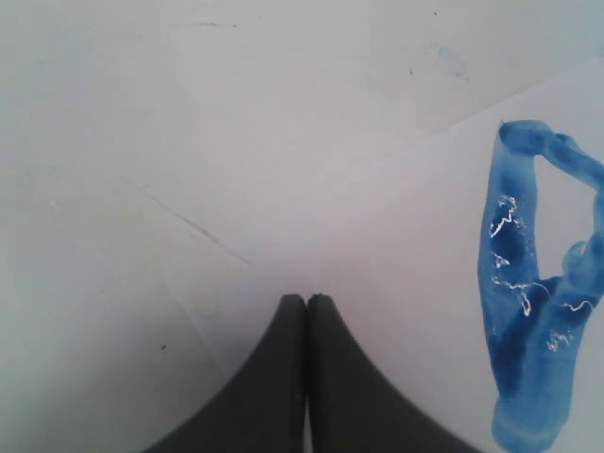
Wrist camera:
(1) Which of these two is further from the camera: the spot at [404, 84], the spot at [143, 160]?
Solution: The spot at [404, 84].
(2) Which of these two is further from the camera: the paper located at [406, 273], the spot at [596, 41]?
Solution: The spot at [596, 41].
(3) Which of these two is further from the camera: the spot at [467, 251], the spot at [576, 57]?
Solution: The spot at [576, 57].
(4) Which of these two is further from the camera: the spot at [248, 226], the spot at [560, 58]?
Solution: The spot at [560, 58].
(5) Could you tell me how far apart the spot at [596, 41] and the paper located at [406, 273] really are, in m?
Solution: 0.240 m.
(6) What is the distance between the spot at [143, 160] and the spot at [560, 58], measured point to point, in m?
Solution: 0.236 m.
